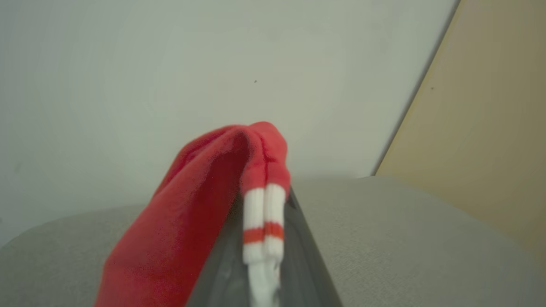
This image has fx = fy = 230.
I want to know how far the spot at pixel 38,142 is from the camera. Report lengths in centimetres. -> 31.3 centimetres
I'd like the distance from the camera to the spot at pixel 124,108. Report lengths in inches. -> 14.1 inches
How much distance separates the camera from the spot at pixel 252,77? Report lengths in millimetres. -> 445 millimetres
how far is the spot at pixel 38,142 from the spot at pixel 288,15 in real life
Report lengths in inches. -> 17.4 inches
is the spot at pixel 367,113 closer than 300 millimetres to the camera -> no
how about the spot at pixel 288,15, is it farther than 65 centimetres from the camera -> no
